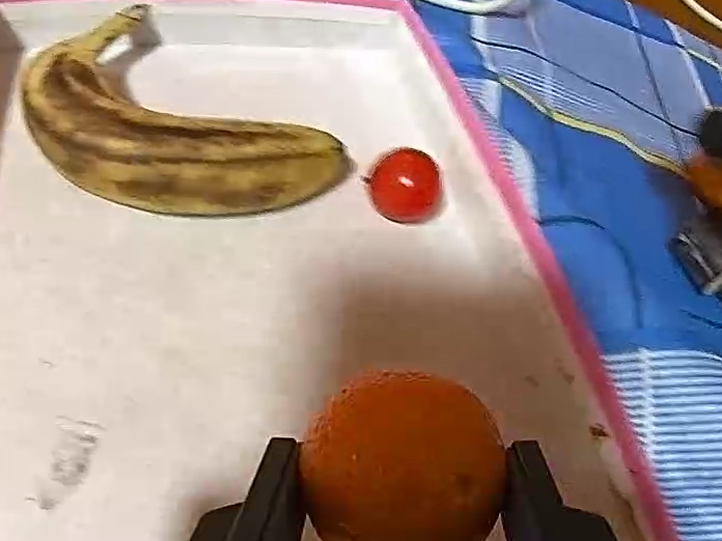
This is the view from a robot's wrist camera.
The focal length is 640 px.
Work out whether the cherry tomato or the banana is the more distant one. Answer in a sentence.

Depth comparison of the cherry tomato and the banana: the farther is the cherry tomato.

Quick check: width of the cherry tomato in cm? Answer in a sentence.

From the image, the width of the cherry tomato is estimated at 2.5 centimeters.

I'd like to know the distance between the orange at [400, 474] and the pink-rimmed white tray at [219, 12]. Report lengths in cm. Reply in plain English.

Straight-line distance, the orange to the pink-rimmed white tray: 21.9 centimeters.

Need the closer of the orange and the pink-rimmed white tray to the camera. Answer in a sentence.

When the orange and the pink-rimmed white tray are compared by distance to the camera, the closer is the orange.

